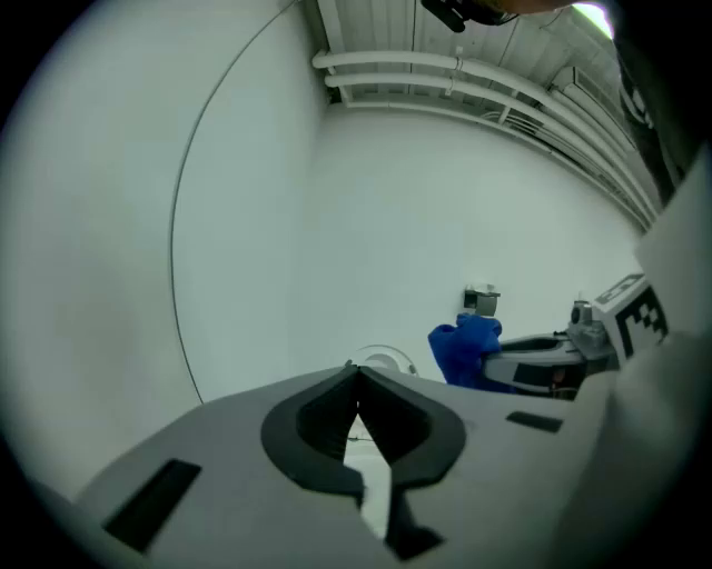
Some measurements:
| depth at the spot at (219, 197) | 41.1 centimetres. |
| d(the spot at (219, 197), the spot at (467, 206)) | 123.8 centimetres. |
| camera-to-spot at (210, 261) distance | 42.7 centimetres. |
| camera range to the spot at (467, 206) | 88.2 centimetres. |
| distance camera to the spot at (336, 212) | 96.8 centimetres. |
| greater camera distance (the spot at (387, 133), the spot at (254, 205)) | The spot at (387, 133). |
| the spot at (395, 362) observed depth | 62.4 centimetres. |
